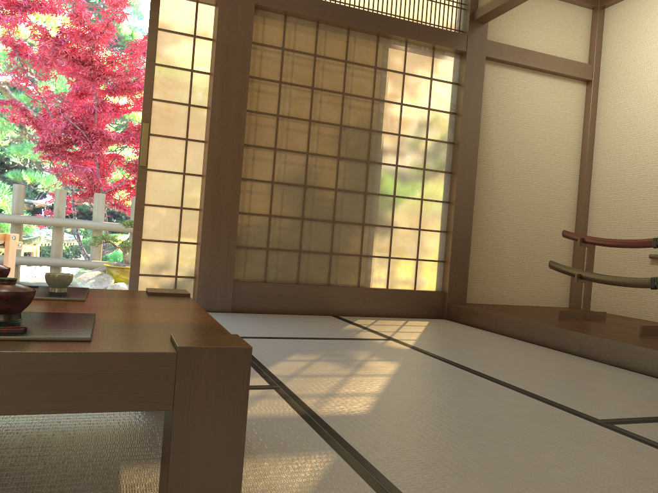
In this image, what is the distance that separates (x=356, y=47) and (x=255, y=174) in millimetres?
1306

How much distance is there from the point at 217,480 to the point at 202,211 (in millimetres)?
3178

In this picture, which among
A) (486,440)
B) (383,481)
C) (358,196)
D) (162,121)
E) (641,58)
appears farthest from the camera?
(641,58)

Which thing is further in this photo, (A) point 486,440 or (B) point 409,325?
(B) point 409,325

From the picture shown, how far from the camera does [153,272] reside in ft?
13.4

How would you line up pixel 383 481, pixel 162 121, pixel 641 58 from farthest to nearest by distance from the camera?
pixel 641 58 > pixel 162 121 > pixel 383 481

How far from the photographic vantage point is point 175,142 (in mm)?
4109

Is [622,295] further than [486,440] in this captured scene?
Yes

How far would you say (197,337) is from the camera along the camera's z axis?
1.06 m

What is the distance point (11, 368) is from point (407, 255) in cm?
397

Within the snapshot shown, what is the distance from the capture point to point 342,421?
176 centimetres

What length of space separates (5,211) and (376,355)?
8.22m

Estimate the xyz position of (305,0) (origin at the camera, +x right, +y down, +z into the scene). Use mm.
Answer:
(-173, -1822, 4214)

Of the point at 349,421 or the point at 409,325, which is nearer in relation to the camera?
the point at 349,421

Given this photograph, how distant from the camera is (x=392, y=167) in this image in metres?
4.61

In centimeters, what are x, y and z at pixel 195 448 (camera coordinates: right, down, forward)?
(-23, 35, 99)

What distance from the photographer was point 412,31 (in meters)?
4.54

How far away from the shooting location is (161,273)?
13.5 feet

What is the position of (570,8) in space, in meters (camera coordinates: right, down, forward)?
(2.20, -2.16, 5.17)

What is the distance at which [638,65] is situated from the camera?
4836mm

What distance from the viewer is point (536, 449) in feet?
5.39

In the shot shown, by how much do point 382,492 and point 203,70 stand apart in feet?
11.7

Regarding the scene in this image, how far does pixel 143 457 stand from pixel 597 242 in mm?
3636
